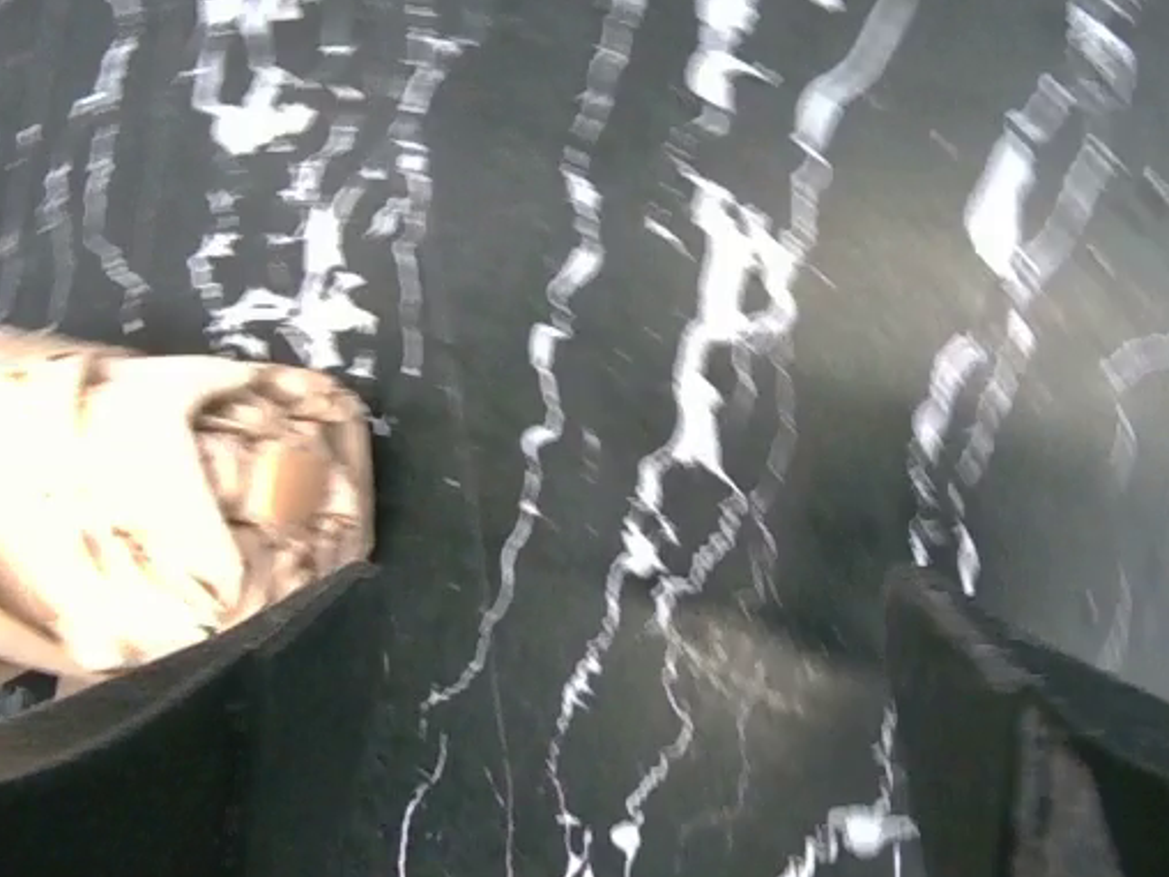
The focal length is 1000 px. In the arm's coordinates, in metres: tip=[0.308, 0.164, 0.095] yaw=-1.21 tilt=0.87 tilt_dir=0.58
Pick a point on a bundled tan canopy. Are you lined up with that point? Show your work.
Bundled tan canopy: pixel (95, 496)
Spot straight below the gripper: (732, 532)
Gap right in the picture ≈ -0.115 m
Gap up in the picture ≈ 0.010 m
Picture right, in the arm's axes = (cos(yaw), sin(yaw)) = (cos(-1.21), sin(-1.21)) = (0.353, -0.936)
Picture up, in the arm's axes = (-sin(yaw), cos(yaw)) = (0.936, 0.353)
Move = gap right * picture right + gap up * picture up = -0.115 * (0.353, -0.936) + 0.010 * (0.936, 0.353) = (-0.031, 0.111) m
Goal = tip + move = (0.308, 0.164) + (-0.031, 0.111) = (0.277, 0.275) m
Distance to move = sqrt((-0.031)^2 + 0.111^2) = 0.115 m
Lined up (within 0.02 m)? 0.115 >= 0.02, so no
